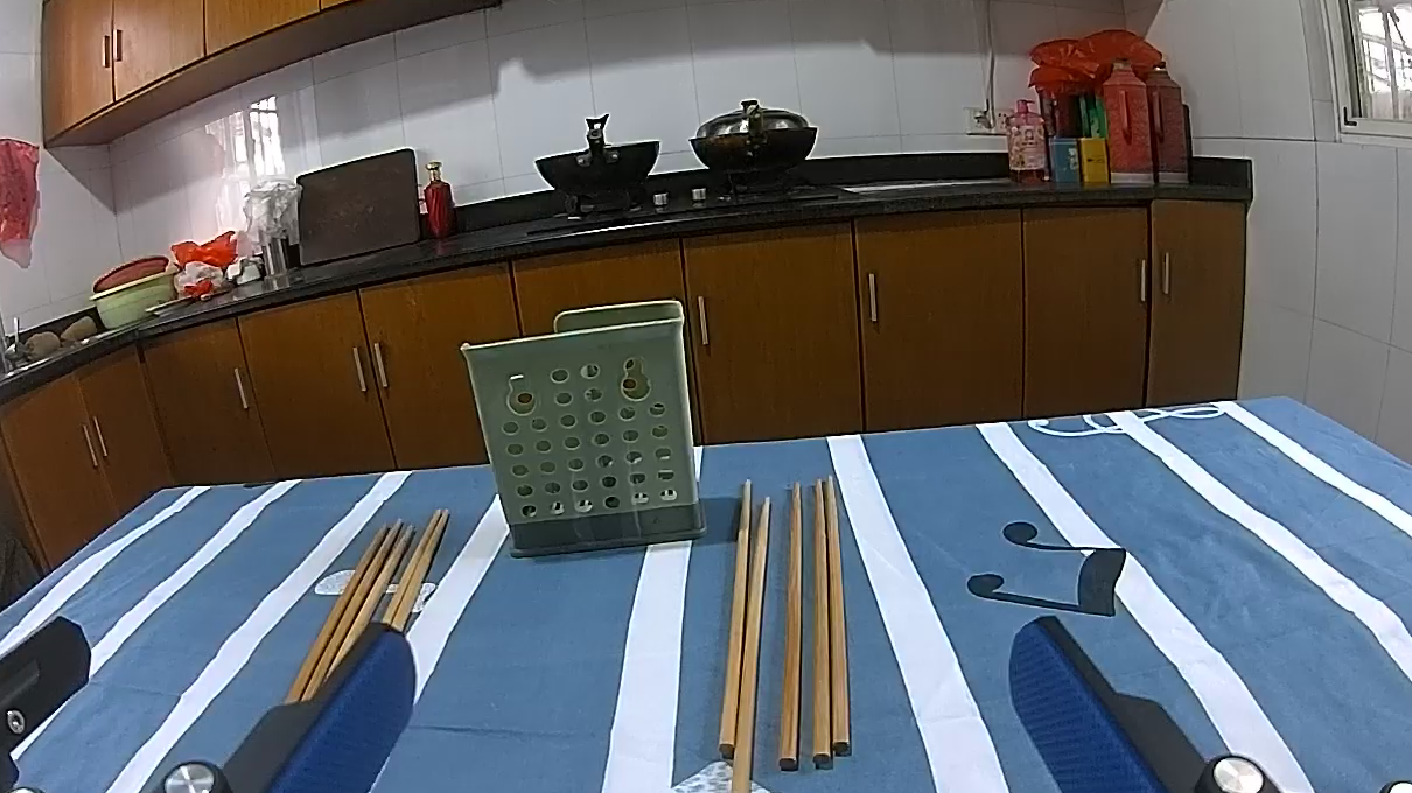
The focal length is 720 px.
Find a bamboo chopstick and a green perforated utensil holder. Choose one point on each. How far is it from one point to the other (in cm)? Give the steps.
Bamboo chopstick: pixel (761, 541), depth ≈ 43.6 cm
Green perforated utensil holder: pixel (586, 420), depth ≈ 42.8 cm
Difference across the image ≈ 12.9 cm
Depth difference = 43.6 − 42.8 = 0.8 cm
Straight-line distance = √(difference across the image² + depth difference²) = √(12.9² + 0.8²) = 12.9 cm
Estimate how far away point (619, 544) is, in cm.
45.8
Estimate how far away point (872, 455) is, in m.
0.562
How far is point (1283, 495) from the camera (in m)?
0.405
